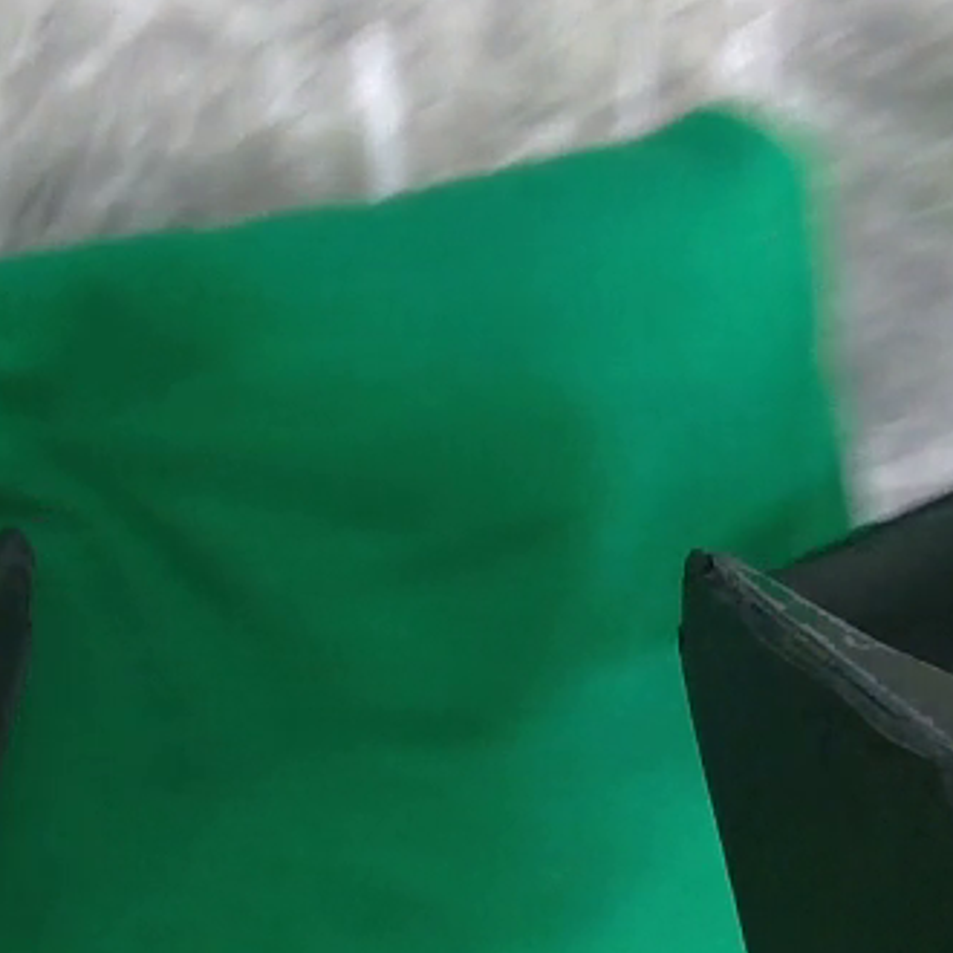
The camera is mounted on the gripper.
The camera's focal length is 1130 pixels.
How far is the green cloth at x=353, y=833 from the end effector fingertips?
2.3 in
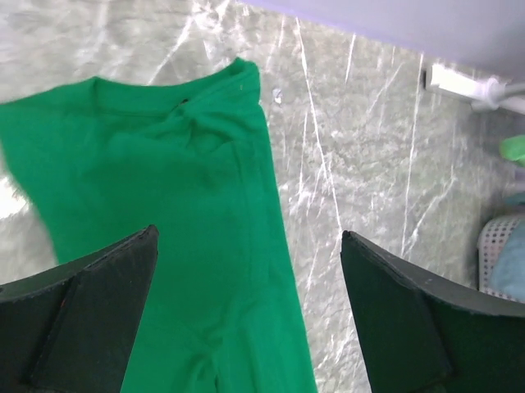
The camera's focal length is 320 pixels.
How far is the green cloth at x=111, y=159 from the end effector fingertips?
6.0 in
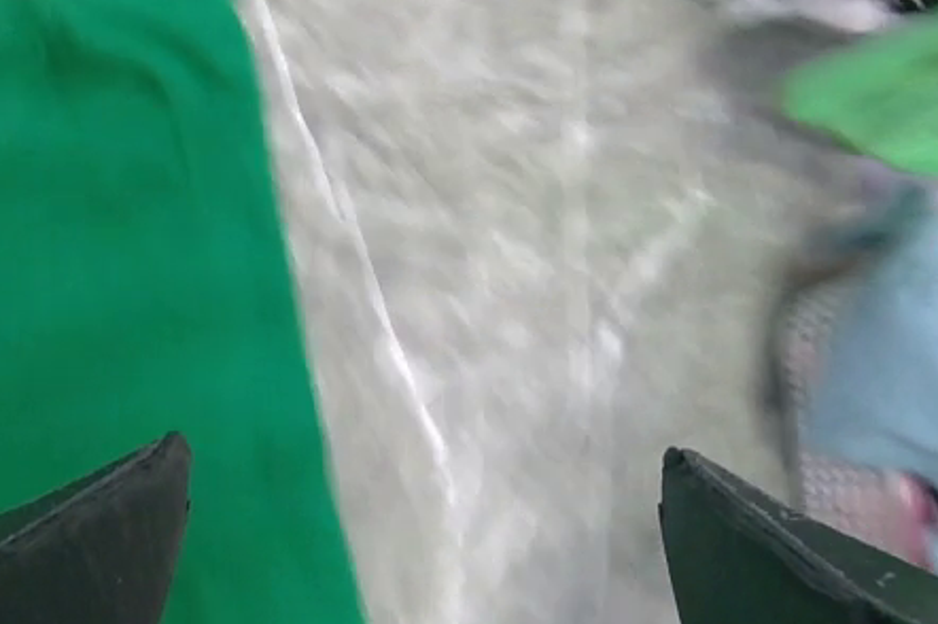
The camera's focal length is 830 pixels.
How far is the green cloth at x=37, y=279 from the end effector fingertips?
7.3 in
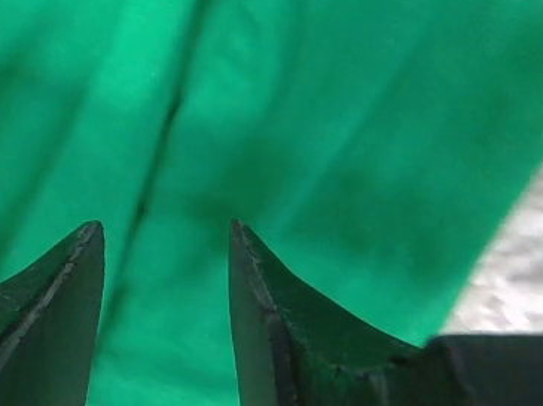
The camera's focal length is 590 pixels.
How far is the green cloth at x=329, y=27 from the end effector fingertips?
3.0 in
